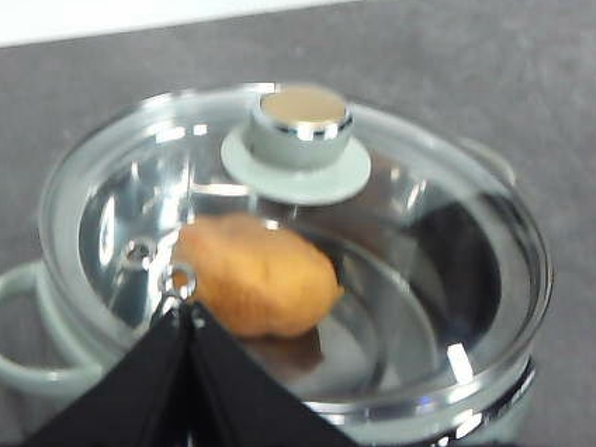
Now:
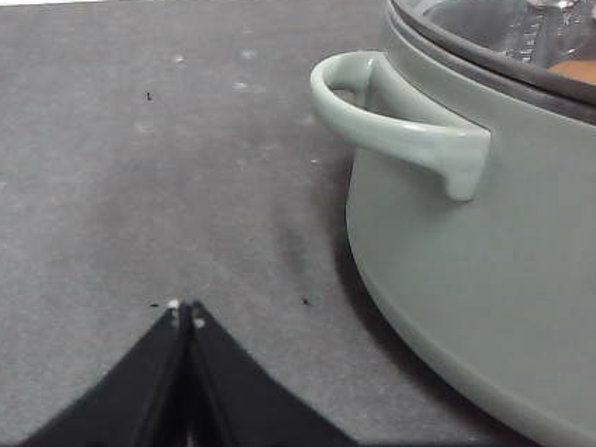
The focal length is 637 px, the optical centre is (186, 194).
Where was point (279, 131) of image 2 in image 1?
[7, 234]
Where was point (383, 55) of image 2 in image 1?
[41, 271]
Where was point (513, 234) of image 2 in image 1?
hidden
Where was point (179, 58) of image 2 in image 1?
out of view
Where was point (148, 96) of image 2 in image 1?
out of view
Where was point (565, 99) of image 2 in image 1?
hidden
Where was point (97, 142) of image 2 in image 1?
out of view
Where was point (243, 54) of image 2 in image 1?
out of view
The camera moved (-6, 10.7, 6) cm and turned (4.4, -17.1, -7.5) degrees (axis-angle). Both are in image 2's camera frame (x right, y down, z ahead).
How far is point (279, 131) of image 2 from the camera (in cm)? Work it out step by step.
Same point in image 1: (7, 234)
Lens distortion: small
With the camera's turn undone = (7, 234) rotated by (-4.4, 17.1, 7.5) degrees = (194, 270)
Shift in y = 270 - 131 = 139 px
Pixels from centre = 270 - 194 = 76 px
Depth = (focal length × move down - pixels from centre × move ahead) / shift = (637 × 10.7 - 76 × 6) / 139 = (6815.9 - 456) / 139 = 6359.9 / 139 = 45.8 cm
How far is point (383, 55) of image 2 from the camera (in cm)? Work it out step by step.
Same point in image 1: (41, 271)
Lens distortion: small
With the camera's turn undone = (41, 271) rotated by (-4.4, 17.1, 7.5) degrees = (221, 312)
Shift in y = 312 - 55 = 257 px
Pixels from centre = 312 - 194 = 118 px
Depth = (focal length × move down - pixels from centre × move ahead) / shift = (637 × 10.7 - 118 × 6) / 257 = (6815.9 - 708) / 257 = 6107.9 / 257 = 23.8 cm
